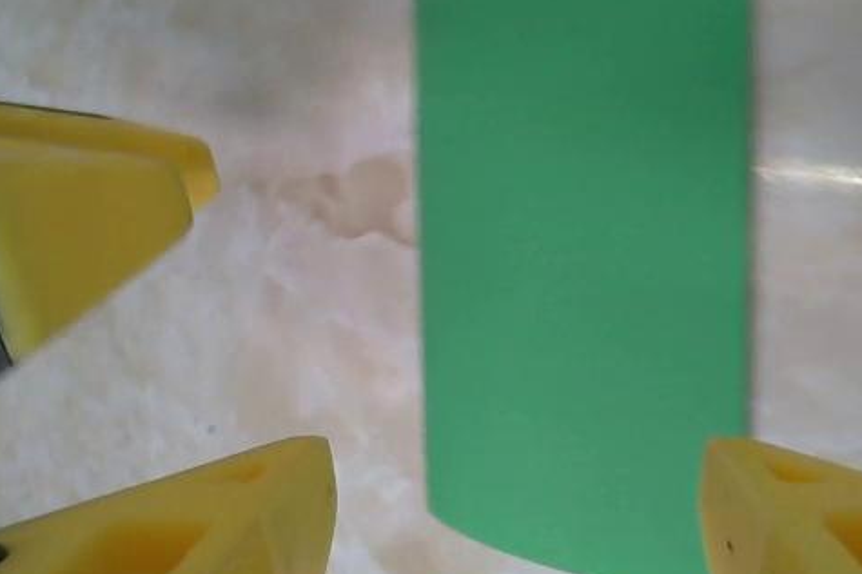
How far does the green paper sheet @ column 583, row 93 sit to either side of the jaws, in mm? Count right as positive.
+17
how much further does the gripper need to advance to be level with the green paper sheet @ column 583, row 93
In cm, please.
10.4
